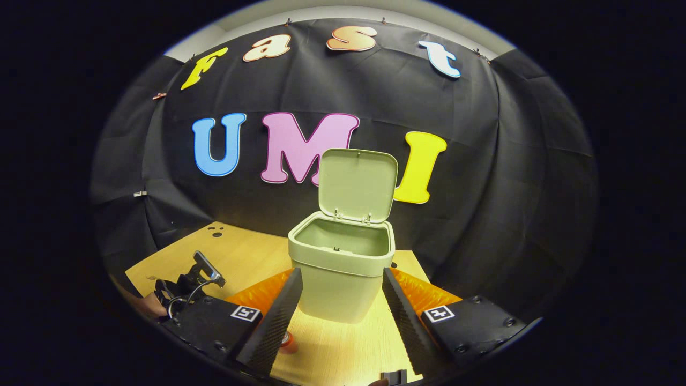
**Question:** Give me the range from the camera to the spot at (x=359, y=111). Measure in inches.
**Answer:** about 19.8 inches

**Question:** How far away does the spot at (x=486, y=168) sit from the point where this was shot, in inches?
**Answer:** about 21.2 inches

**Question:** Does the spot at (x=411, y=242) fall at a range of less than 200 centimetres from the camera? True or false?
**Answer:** true

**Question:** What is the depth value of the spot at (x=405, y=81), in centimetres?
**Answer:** about 44.4 centimetres

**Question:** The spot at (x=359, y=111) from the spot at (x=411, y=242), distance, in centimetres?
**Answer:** about 64.8 centimetres

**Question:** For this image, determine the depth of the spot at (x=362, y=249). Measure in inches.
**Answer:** about 19.2 inches

